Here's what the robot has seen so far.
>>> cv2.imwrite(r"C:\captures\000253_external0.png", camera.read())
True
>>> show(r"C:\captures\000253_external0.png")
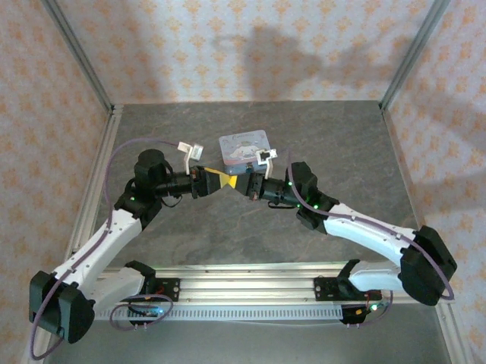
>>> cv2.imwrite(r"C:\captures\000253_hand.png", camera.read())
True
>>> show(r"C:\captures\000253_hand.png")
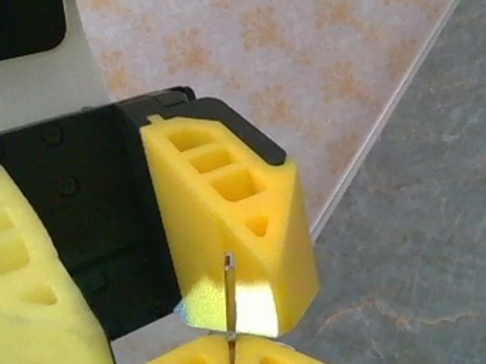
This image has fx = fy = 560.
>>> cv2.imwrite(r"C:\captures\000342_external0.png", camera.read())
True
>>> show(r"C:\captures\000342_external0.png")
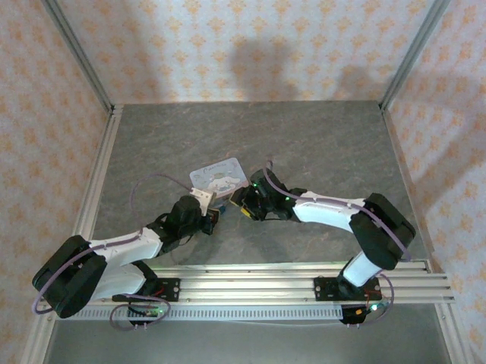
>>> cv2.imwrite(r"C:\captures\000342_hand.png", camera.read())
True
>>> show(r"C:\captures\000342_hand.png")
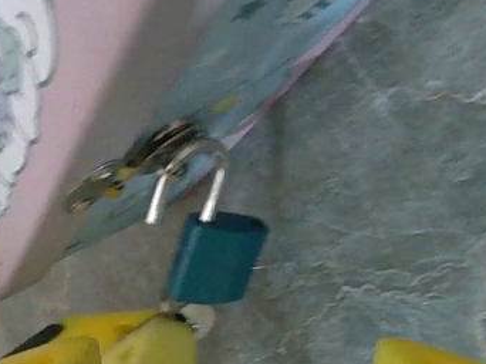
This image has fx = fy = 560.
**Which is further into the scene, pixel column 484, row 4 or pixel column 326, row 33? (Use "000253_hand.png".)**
It's pixel column 326, row 33.

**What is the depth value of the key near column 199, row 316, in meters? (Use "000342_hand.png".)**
About 0.163 meters from the camera.

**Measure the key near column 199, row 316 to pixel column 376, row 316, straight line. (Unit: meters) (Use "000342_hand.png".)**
Straight line: 0.051 meters.

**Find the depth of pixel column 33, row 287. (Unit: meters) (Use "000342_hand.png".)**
Approximately 0.408 meters.

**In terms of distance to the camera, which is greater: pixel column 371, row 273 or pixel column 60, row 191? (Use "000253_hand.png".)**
The more distant is pixel column 371, row 273.

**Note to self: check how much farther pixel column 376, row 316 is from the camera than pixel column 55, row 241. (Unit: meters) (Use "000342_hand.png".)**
0.024 meters behind.

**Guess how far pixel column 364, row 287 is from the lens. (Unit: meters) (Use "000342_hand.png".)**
It's about 0.164 meters away.

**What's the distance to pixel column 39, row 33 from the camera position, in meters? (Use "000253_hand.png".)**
Maybe 0.141 meters.

